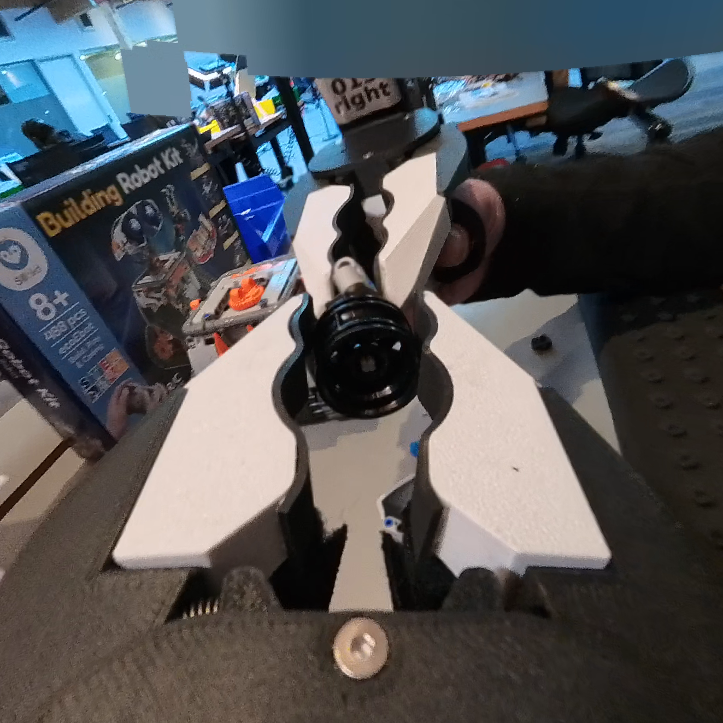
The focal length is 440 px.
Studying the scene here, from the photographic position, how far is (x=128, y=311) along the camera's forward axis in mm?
417

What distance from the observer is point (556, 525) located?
0.220 feet

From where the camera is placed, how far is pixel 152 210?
1.468 ft

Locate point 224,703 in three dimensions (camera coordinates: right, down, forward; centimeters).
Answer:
(-1.4, 3.5, 4.7)

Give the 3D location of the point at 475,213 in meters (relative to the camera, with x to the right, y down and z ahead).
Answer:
(0.056, -0.074, 0.213)

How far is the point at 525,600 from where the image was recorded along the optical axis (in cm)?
6.3

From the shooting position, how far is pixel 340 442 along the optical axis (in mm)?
351

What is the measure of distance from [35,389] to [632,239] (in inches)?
18.58

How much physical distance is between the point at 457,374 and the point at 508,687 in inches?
2.32

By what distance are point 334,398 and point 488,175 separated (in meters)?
0.22

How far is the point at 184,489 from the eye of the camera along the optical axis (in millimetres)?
73

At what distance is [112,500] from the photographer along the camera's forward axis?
71mm

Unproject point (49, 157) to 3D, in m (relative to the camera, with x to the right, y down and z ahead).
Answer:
(-2.037, -1.351, 2.840)

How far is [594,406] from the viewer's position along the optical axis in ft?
1.00

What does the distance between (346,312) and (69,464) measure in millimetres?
440

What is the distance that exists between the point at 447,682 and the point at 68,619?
0.05 metres

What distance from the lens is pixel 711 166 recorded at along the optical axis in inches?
11.26
